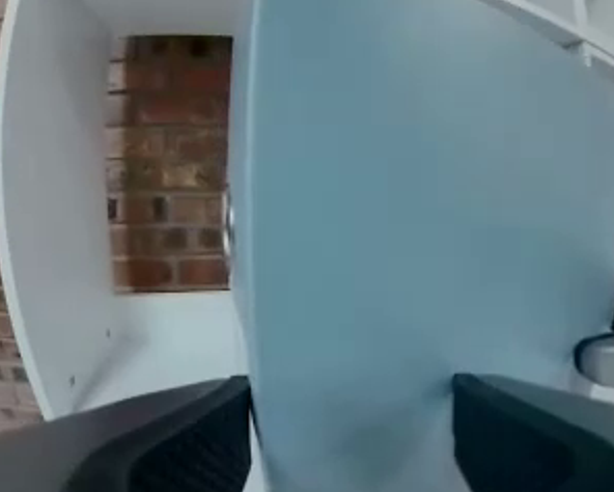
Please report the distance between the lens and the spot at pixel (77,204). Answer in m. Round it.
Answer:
The depth of the spot at pixel (77,204) is 0.39 metres.
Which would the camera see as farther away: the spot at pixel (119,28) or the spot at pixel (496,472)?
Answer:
When the spot at pixel (119,28) and the spot at pixel (496,472) are compared by camera distance, the farther is the spot at pixel (119,28).
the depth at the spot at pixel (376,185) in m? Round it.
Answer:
The depth at the spot at pixel (376,185) is 0.07 metres.
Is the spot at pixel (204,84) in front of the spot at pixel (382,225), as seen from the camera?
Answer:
No.
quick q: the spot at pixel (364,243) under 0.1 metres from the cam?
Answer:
Yes.
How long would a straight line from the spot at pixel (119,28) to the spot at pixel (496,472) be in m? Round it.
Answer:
The Euclidean distance from the spot at pixel (119,28) to the spot at pixel (496,472) measures 0.62 metres.
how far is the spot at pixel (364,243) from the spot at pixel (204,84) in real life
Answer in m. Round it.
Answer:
A string stretched from the spot at pixel (204,84) to the spot at pixel (364,243) would measure 0.57 metres.
